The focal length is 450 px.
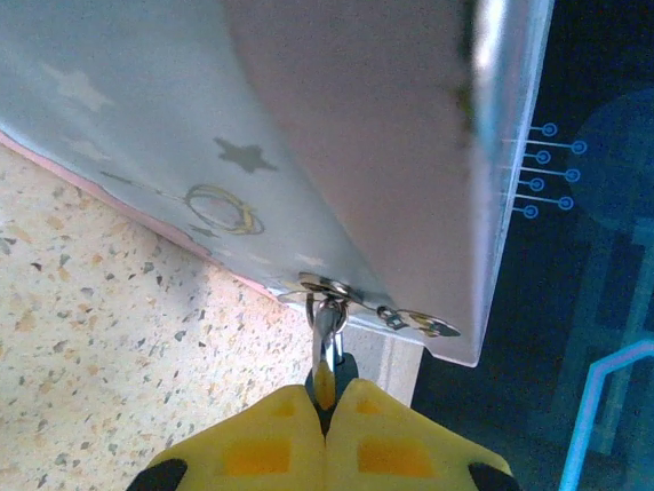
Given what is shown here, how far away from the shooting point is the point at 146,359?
0.12 metres

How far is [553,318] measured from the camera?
1.920 feet

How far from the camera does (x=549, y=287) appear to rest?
23.17 inches

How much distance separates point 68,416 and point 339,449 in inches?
2.66

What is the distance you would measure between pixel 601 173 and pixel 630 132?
2.31 inches

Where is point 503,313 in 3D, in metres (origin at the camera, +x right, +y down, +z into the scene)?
(0.241, 0.092, 0.609)

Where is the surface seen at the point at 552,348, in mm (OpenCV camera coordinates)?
(296, 135, 585)

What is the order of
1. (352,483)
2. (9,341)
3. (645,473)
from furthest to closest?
(645,473)
(9,341)
(352,483)

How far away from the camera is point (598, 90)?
1.878 feet

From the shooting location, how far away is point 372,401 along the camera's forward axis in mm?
81

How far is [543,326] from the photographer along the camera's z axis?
1.935 feet

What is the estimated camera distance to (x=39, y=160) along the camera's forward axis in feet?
0.25

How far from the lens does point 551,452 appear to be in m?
0.58

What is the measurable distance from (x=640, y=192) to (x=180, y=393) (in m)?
0.61

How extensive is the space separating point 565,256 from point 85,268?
23.94 inches

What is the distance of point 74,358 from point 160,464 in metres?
0.05

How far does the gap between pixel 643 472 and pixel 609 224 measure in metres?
0.30

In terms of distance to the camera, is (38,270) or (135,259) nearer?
(38,270)

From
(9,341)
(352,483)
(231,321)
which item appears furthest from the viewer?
(231,321)

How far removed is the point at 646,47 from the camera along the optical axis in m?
0.55

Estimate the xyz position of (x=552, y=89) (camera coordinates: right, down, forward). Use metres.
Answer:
(0.300, -0.207, 0.593)

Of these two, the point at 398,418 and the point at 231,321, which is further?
the point at 231,321

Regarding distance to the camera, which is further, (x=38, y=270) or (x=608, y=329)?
(x=608, y=329)
